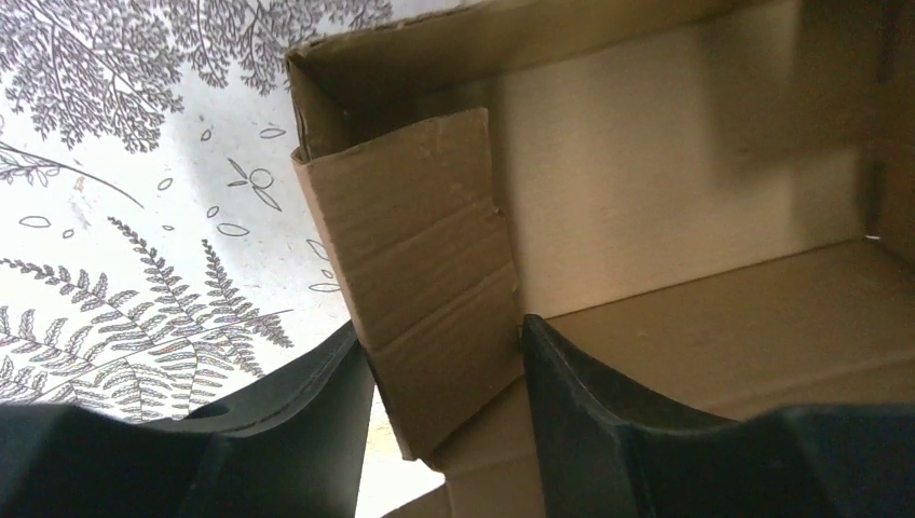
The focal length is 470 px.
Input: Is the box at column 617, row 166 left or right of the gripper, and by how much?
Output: 5.4 centimetres right
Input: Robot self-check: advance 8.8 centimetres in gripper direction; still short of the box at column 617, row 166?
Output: no
